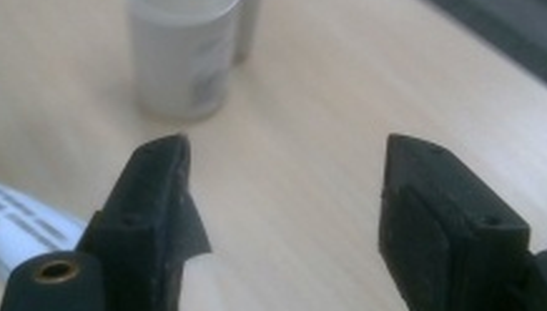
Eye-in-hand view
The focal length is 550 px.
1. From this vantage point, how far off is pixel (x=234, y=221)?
Around 334 mm
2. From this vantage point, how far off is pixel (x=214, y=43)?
Around 332 mm
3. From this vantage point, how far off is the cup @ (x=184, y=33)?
Around 316 mm
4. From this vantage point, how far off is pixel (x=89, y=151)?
Around 342 mm
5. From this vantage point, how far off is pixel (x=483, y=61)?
Around 456 mm
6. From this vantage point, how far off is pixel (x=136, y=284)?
Around 70 mm
